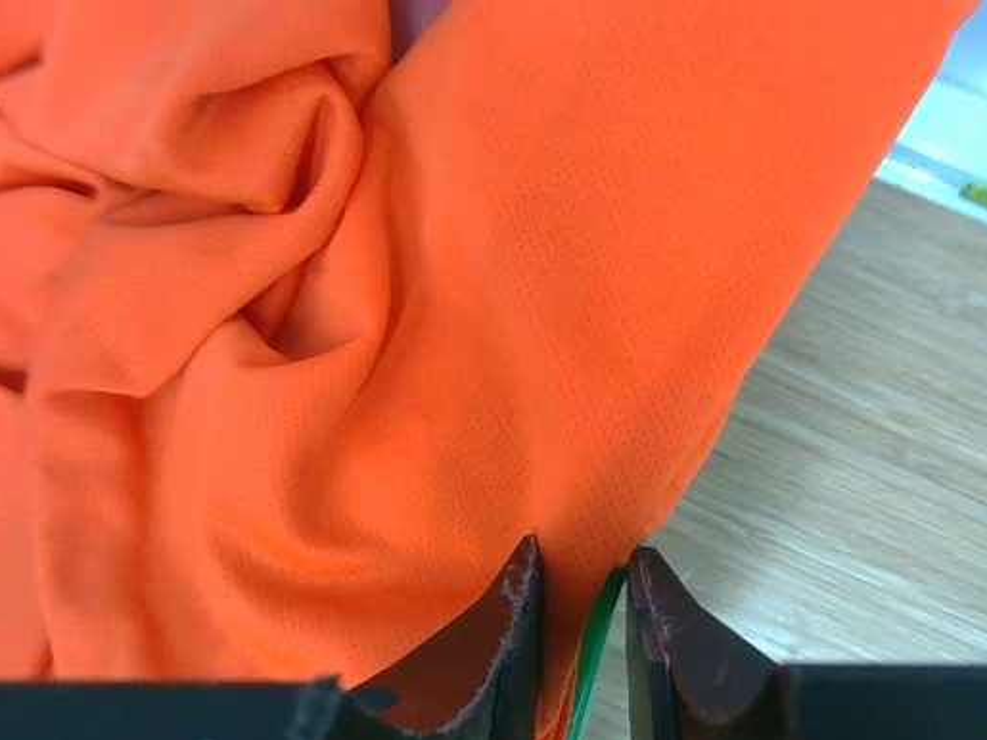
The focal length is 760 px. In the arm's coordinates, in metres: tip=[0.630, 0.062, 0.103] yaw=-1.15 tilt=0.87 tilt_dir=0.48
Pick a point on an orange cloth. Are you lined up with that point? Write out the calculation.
Orange cloth: pixel (351, 321)
Where the gripper would land if it went straight down: (590, 555)
Error right in the picture ≈ -0.055 m
Error up in the picture ≈ 0.050 m
Picture right, in the arm's axes = (cos(yaw), sin(yaw)) = (cos(-1.15), sin(-1.15)) = (0.408, -0.913)
Picture up, in the arm's axes = (-sin(yaw), cos(yaw)) = (0.913, 0.408)
Move = error right × picture right + error up × picture up = -0.055 × (0.408, -0.913) + 0.050 × (0.913, 0.408) = (0.023, 0.071) m
Target = tip + move = (0.630, 0.062) + (0.023, 0.071) = (0.653, 0.133) m
Distance to move = √(0.023² + 0.071²) = 0.075 m
Lined up (within 0.02 m)? 0.075 ≥ 0.02, so no
